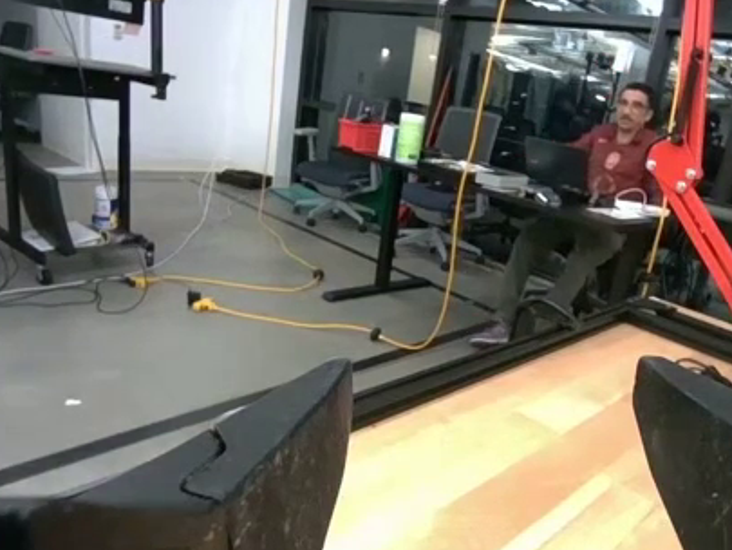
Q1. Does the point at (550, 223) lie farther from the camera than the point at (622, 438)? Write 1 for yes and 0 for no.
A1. 1

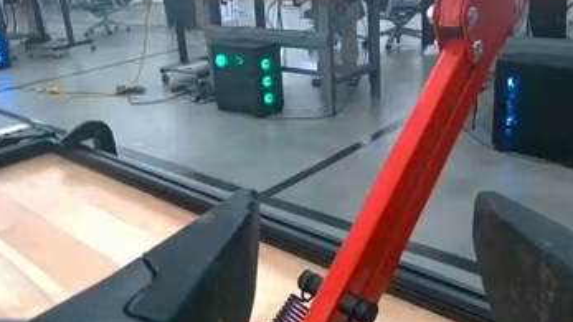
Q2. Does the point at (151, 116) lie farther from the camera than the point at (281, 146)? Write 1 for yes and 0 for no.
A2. 1

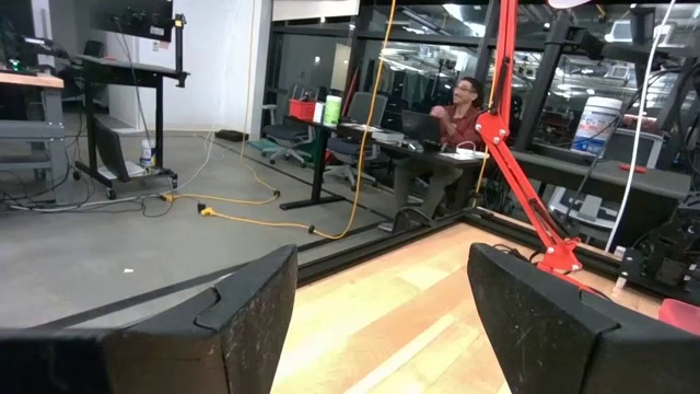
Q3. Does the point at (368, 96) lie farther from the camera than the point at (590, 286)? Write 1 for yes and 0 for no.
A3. 1

